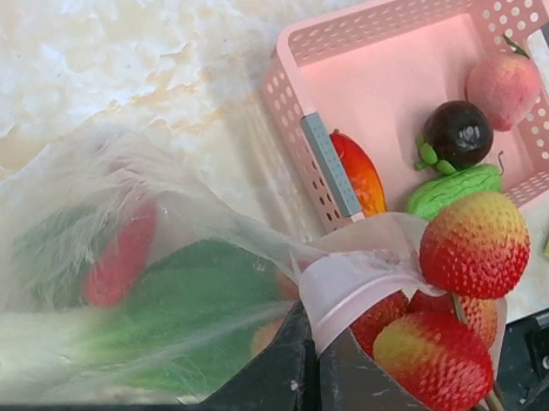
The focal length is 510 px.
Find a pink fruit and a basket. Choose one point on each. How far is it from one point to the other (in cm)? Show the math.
Pink fruit: pixel (503, 79), depth ~ 48.0 cm
Basket: pixel (372, 63), depth ~ 49.1 cm
Difference across the image ~ 12.5 cm
Depth difference = 49.1 - 48.0 = 1.1 cm
Total distance = sqrt(difference across the image**2 + depth difference**2) = sqrt(12.5**2 + 1.1**2) = 12.5 cm
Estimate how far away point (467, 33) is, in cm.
54.4
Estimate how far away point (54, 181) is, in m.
0.37
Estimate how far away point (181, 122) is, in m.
0.41
